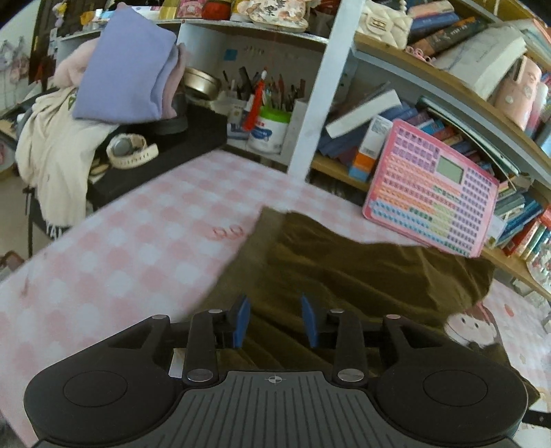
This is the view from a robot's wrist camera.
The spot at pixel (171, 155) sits forty centimetres from the camera.
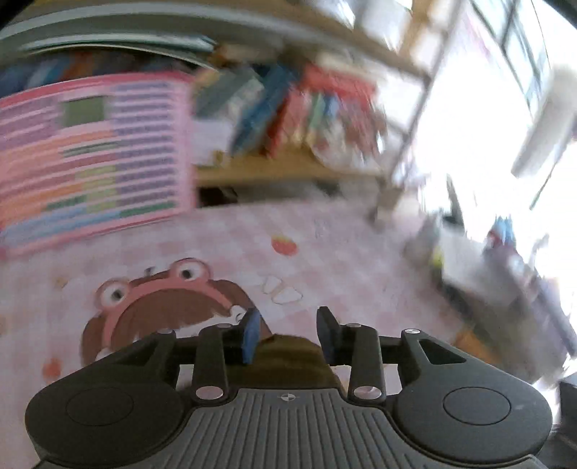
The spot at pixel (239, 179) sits forty-three centimetres from the camera.
